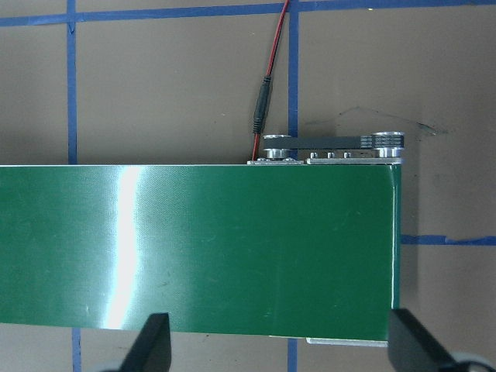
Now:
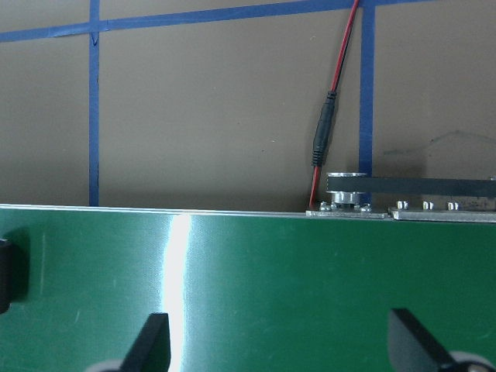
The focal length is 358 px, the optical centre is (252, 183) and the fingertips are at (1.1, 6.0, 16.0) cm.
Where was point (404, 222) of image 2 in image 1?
[314, 166]
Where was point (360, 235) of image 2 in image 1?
[285, 176]
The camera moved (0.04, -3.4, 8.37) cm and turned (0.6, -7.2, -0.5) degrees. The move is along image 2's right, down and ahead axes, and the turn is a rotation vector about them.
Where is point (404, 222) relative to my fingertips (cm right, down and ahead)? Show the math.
Match in image 1: (314, 166)
Lens distortion: small
With the camera's turn undone = (314, 166) rotated by (-0.6, 7.2, 0.5) degrees = (362, 170)
Parallax in y = 170 − 222 = -52 px
Pixels from centre = 170 − 183 = -13 px
Depth = (focal length × move down − pixels from centre × move ahead) / parallax = (358 × (-3.4) − (-13) × 8.37) / (-52) = (-1217.2 − (-108.81)) / (-52) = -1108.39 / (-52) = 21.3 cm
Right of the camera = (x − centre x) × depth / focal length = (404 − 252) × 21.3 / 358 = 9.0 cm
Down from the camera = (y − centre y) × depth / focal length = (222 − 183) × 21.3 / 358 = 2.3 cm
From the fingertips = (right, down, depth) − fingertips = (9.0, 2.3, 21.3) − (1.1, 6.0, 16.0) = (7.9, -3.7, 5.3) cm
Between the fingers? no
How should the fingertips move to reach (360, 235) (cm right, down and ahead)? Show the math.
Match in image 1: (285, 176)
Lens distortion: small
With the camera's turn undone = (285, 176) rotated by (-0.6, 7.2, 0.5) degrees = (331, 180)
Parallax in y = 180 − 235 = -55 px
Pixels from centre = 180 − 183 = -3 px
Depth = (focal length × move down − pixels from centre × move ahead) / parallax = (358 × (-3.4) − (-3) × 8.37) / (-55) = (-1217.2 − (-25.11)) / (-55) = -1192.09 / (-55) = 21.7 cm
Right of the camera = (x − centre x) × depth / focal length = (360 − 252) × 21.7 / 358 = 6.5 cm
Down from the camera = (y − centre y) × depth / focal length = (235 − 183) × 21.7 / 358 = 3.2 cm
From the fingertips = (right, down, depth) − fingertips = (6.5, 3.2, 21.7) − (1.1, 6.0, 16.0) = (5.4, -2.8, 5.7) cm
Between the fingers? no
